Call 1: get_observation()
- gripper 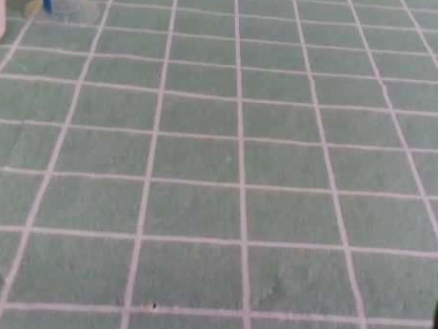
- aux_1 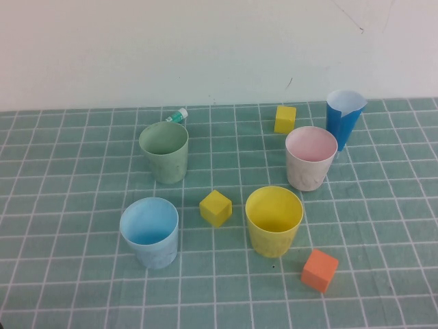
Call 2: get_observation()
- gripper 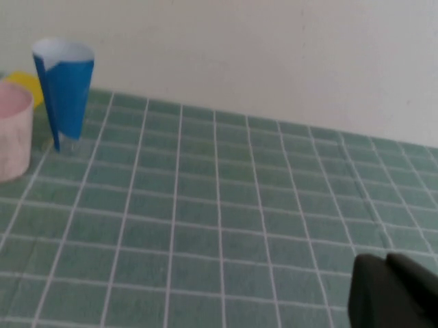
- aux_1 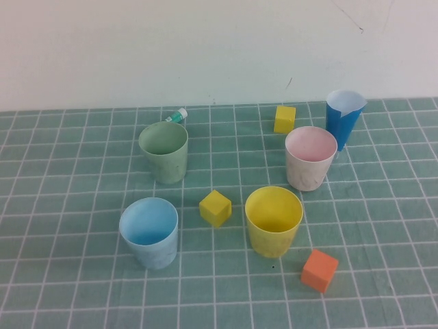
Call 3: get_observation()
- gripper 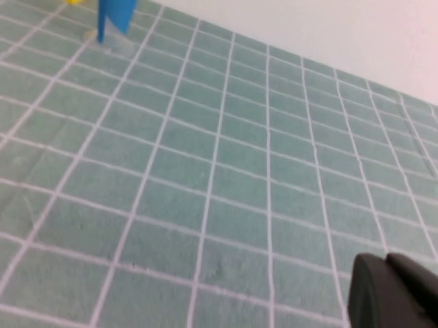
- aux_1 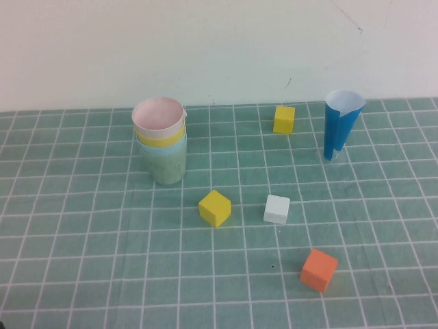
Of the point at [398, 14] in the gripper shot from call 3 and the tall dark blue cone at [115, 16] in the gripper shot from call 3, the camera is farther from the point at [398, 14] in the gripper shot from call 3.
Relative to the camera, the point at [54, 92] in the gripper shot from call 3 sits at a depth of 34.3 cm.
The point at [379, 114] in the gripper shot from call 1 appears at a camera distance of 36.8 cm.
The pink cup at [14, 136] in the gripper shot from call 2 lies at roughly 38.5 cm from the camera.
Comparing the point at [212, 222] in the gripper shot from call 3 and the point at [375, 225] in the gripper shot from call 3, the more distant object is the point at [375, 225] in the gripper shot from call 3.
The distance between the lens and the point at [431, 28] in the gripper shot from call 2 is 56.0 cm.
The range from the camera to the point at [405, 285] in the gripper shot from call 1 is 25.9 cm.
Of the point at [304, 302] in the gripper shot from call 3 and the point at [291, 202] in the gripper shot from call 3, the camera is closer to the point at [304, 302] in the gripper shot from call 3.
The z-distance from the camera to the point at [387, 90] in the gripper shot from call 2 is 62.1 cm.
